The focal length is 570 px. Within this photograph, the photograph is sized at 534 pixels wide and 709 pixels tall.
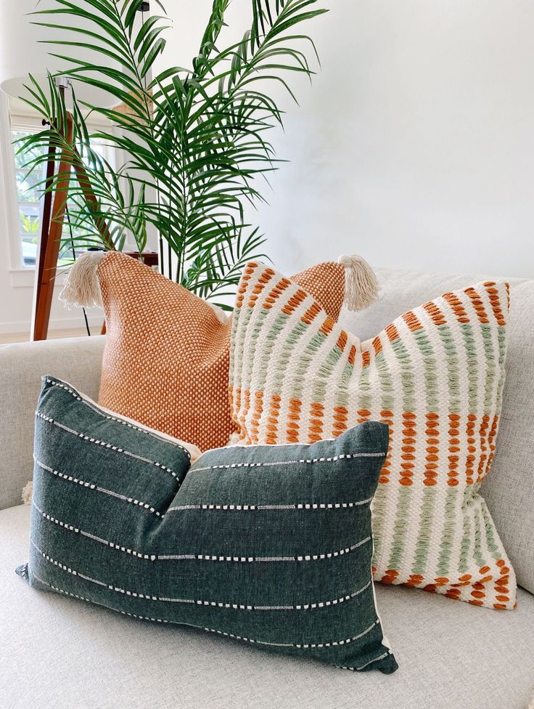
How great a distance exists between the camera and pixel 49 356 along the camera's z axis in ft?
3.62

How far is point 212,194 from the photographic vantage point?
1474 mm

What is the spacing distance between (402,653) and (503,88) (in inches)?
39.9

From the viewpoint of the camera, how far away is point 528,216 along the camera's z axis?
1.10 meters

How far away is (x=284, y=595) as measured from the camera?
22.9 inches

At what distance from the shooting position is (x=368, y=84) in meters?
1.39

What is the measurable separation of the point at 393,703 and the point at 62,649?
1.19 feet

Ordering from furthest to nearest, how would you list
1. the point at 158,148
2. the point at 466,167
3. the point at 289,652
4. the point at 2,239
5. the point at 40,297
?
the point at 2,239
the point at 40,297
the point at 158,148
the point at 466,167
the point at 289,652

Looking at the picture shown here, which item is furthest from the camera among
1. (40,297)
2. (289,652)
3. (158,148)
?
(40,297)

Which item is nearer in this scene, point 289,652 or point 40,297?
point 289,652

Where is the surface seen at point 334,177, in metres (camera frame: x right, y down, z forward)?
(0.18, -0.47, 1.54)

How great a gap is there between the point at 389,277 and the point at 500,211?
0.95 ft

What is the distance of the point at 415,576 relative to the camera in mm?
723

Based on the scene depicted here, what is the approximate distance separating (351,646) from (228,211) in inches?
66.4

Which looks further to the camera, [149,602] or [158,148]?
[158,148]

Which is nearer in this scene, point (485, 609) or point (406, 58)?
point (485, 609)

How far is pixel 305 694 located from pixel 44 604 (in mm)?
346

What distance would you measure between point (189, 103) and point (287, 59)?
47 centimetres

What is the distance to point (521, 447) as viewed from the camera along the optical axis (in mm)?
786

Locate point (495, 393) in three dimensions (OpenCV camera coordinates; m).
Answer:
(0.30, 0.05, 0.74)

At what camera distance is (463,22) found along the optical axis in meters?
1.16

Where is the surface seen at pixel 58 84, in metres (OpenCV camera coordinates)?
(-0.66, -0.86, 1.81)

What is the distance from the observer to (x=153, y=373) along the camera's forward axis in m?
0.89
